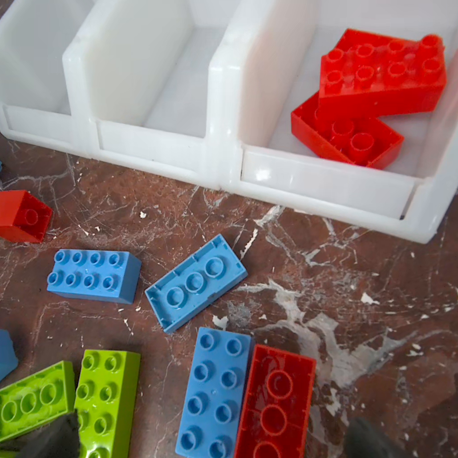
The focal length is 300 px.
Is the gap between the fingertips and the containers seen at (x=324, y=186) smaller than 300 mm? yep
Is the gap between the fingertips and the blue lego seen at (x=215, y=395) smaller than 40 mm? nope
Is the gap between the fingertips and the upturned red lego seen at (x=273, y=424) smaller than 100 mm? yep
